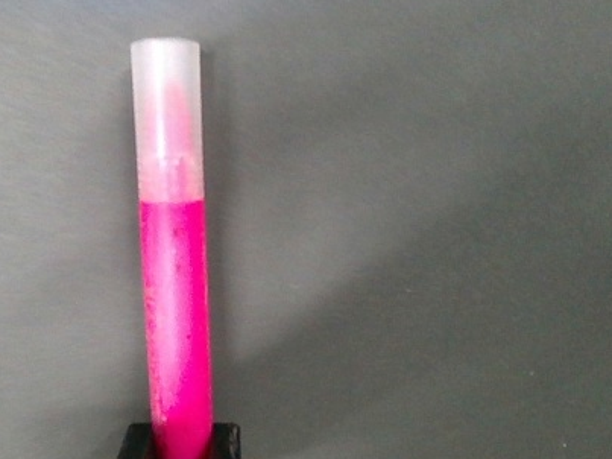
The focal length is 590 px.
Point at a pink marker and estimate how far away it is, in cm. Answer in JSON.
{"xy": [164, 64], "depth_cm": 12.4}
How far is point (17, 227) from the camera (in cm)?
15.1
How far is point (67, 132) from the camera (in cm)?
14.6
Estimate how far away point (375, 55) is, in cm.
14.5
